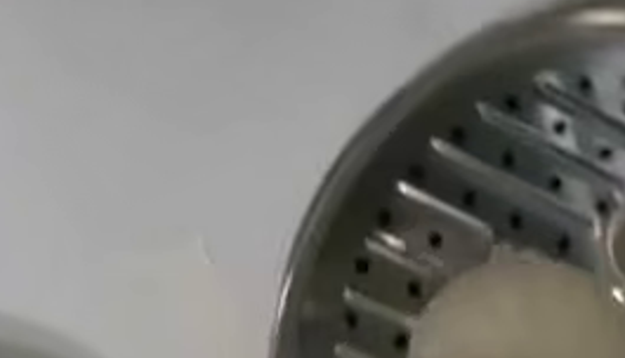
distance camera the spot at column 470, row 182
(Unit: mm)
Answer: About 332 mm.
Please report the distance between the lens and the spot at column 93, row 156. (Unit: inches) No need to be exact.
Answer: 19 in from the camera.
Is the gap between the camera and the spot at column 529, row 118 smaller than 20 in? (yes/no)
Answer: yes
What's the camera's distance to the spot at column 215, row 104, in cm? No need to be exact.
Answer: The camera is 47 cm from the spot at column 215, row 104.
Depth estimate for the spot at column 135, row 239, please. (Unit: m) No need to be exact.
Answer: Looks like 0.47 m.
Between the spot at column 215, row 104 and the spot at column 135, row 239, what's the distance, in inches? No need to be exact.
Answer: Estimated: 4 in.
